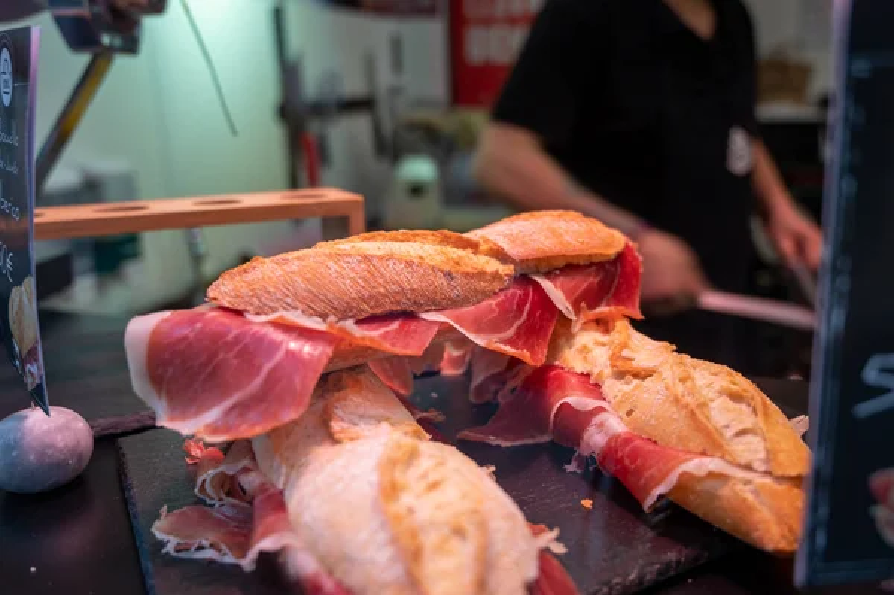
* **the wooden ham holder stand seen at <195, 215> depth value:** 894 mm
